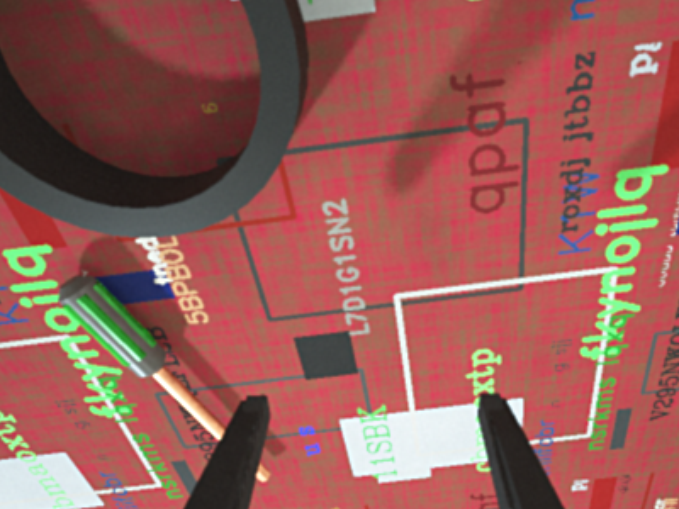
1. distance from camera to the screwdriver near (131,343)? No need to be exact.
Looks like 7 in.
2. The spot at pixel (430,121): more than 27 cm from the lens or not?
nope
